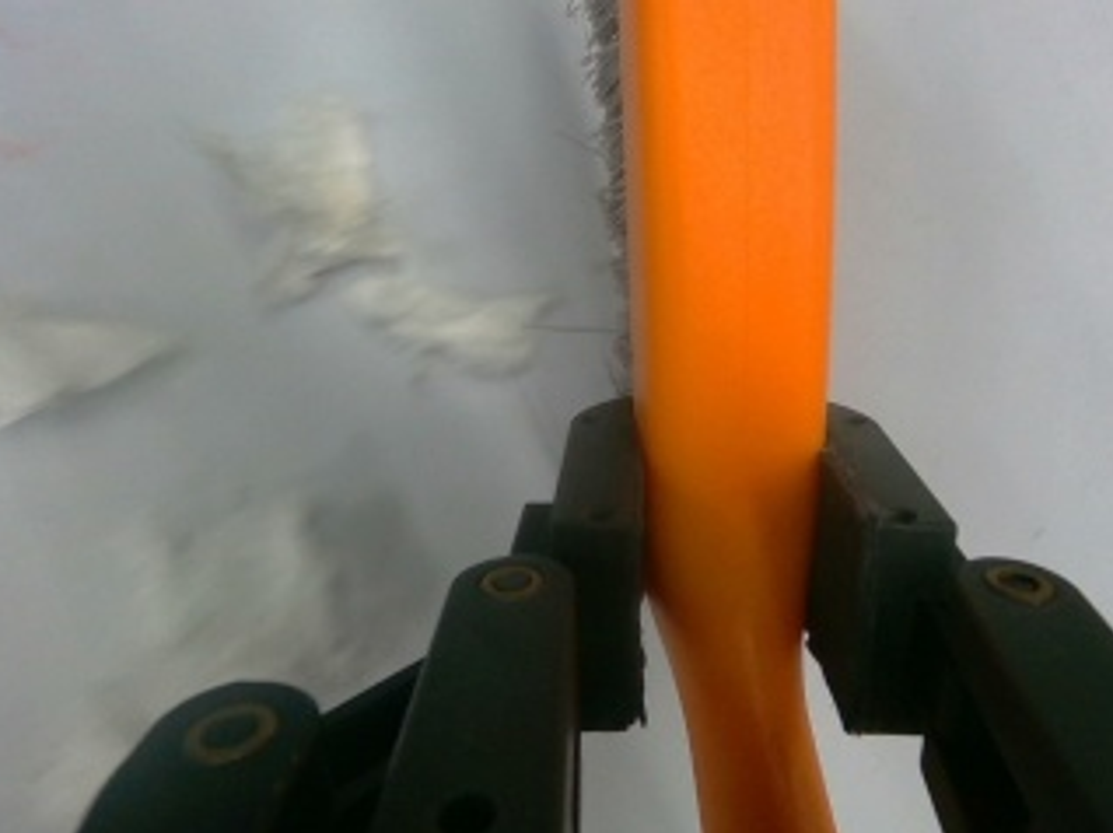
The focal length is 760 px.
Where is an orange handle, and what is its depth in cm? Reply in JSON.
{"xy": [729, 61], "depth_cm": 7.9}
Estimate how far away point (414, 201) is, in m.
0.173
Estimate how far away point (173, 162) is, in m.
0.168
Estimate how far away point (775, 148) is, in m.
0.081
